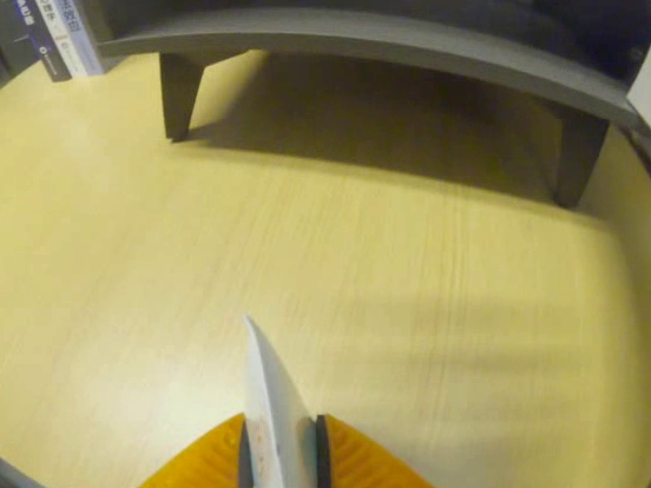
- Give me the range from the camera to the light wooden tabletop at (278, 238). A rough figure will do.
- 25 cm
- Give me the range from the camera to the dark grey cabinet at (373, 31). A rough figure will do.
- 20 cm
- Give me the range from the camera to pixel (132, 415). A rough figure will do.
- 18 cm
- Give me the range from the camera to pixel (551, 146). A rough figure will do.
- 33 cm
